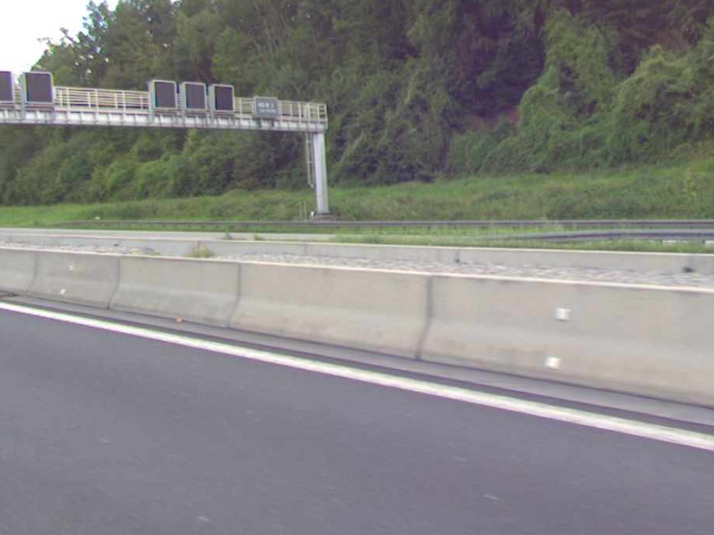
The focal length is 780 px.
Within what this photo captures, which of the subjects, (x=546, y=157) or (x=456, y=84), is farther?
(x=456, y=84)

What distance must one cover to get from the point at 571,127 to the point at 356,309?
47713 mm

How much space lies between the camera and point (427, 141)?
61.0 m

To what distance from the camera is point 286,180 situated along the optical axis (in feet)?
255

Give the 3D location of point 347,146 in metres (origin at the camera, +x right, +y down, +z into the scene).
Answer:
(-0.70, -10.77, 71.49)

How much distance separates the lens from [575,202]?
42.3m

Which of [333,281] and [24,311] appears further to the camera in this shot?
[24,311]

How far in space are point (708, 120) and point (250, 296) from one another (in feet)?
133

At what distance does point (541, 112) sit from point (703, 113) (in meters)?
12.7

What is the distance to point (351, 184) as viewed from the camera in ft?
227

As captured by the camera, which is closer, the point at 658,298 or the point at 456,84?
the point at 658,298

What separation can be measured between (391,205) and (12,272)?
124 feet

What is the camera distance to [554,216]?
4252cm

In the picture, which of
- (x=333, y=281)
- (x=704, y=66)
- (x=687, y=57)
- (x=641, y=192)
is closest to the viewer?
(x=333, y=281)

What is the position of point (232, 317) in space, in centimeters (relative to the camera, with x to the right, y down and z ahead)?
(-157, 61, 1054)

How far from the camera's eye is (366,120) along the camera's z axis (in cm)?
6807

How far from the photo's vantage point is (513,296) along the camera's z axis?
722 cm

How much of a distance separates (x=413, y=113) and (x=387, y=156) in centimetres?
406

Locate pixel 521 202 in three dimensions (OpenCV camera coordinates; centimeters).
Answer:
(997, -380, 4625)

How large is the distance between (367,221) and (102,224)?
130 feet

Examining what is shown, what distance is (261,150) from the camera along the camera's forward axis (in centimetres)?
7802

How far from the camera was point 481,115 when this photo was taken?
66775 millimetres

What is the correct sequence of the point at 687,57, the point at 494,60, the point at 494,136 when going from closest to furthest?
the point at 687,57, the point at 494,136, the point at 494,60
